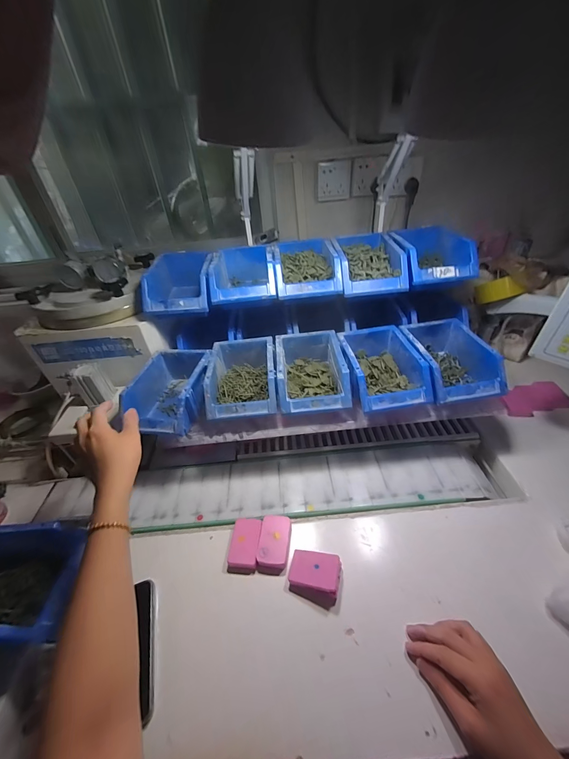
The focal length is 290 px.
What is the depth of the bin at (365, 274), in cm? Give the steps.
Edges: (340, 264), (407, 264)
Actual size ≈ 14.0 cm
Size in the image = 407 - 340 = 67 px
Depth = focal length × actual size / size in the image = 290 × 14.0 / 67 = 60.6 cm
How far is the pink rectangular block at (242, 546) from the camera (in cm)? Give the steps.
Edges: (247, 518), (240, 574)
Actual size ≈ 8.9 cm
Size in the image = √((247 - 240)² + (574 - 518)²) = 56 px
Depth = focal length × actual size / size in the image = 290 × 8.9 / 56 = 46.1 cm
